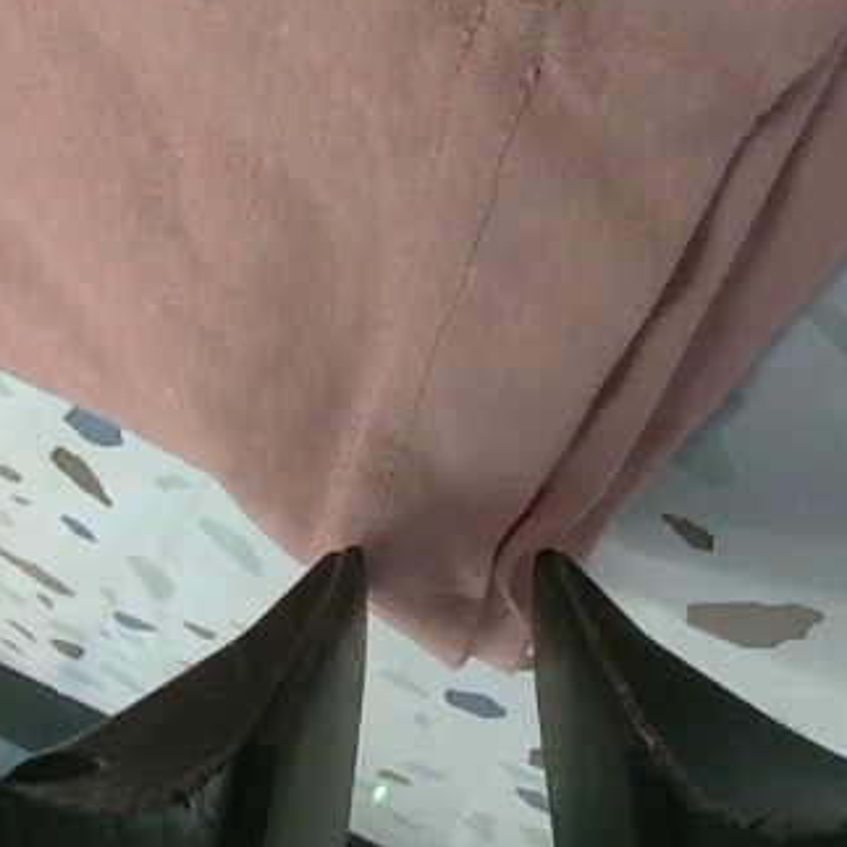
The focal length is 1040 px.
how far the pink cloth seen at (392,153) from gripper fingers
Tell me briefly. Around 6.5cm, I'd say.
